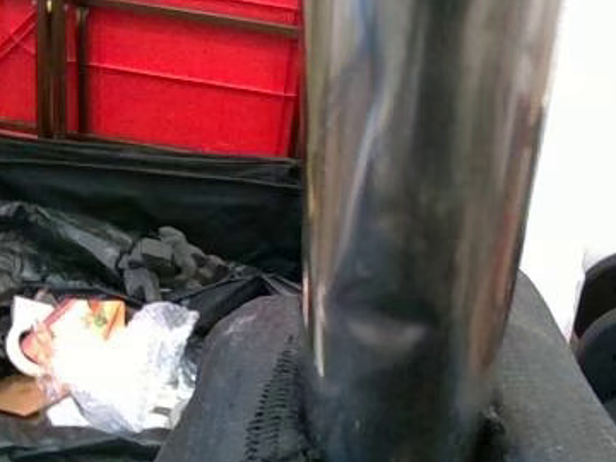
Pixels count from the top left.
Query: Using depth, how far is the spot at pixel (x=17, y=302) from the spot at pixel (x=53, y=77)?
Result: 16.2 in.
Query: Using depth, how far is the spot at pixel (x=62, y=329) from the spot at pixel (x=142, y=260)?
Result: 4.6 in.
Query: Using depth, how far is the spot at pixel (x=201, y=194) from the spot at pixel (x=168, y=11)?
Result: 13.6 in.
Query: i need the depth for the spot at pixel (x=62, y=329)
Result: 30.0 in.
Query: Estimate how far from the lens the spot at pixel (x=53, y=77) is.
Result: 41.0 in.
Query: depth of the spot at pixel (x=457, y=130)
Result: 2.8 in.
